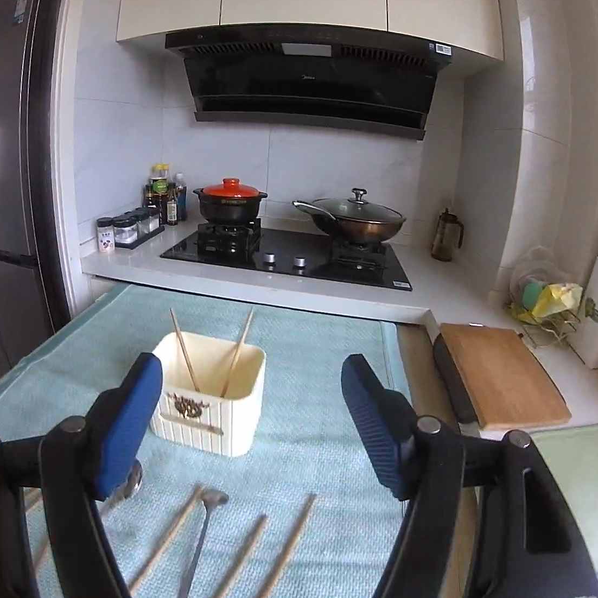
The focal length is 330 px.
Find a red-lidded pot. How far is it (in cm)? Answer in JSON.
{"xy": [229, 202], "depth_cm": 105.8}
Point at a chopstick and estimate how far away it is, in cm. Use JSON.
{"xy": [169, 310], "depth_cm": 83.5}
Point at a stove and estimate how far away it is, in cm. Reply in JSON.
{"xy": [250, 246], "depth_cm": 112.9}
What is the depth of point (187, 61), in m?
1.030
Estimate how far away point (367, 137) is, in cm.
118.8
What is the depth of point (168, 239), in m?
1.181
